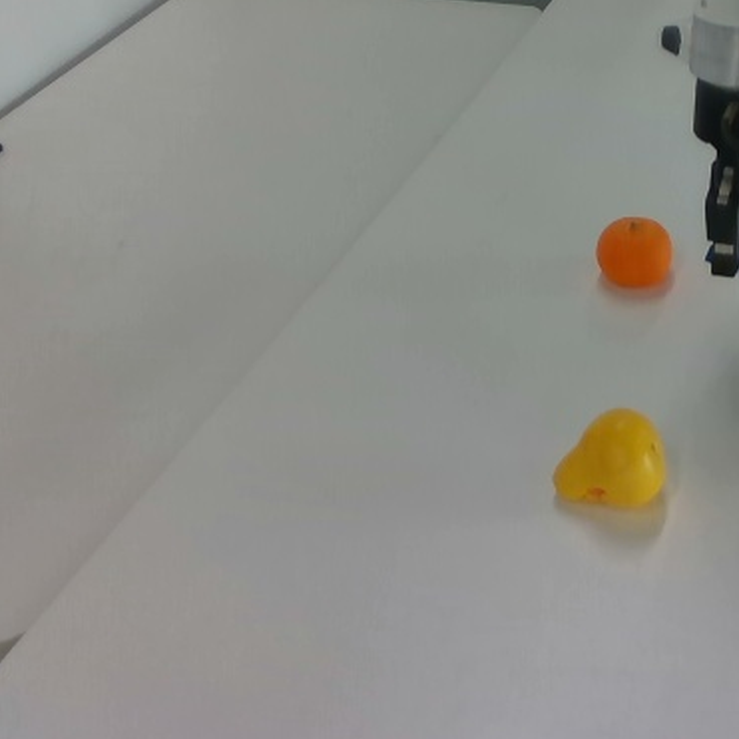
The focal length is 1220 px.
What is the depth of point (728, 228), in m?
1.00
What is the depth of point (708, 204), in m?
0.98
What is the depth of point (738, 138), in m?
0.97
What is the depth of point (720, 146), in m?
0.98
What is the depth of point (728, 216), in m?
0.98
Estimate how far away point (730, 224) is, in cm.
99.3
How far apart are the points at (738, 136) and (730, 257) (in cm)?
11.8
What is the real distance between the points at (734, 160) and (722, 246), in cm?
8.8
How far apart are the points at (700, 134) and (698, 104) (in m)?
0.02
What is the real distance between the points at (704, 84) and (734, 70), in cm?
4.5
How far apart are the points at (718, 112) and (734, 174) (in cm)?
5.3
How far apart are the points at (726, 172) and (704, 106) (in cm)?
5.6
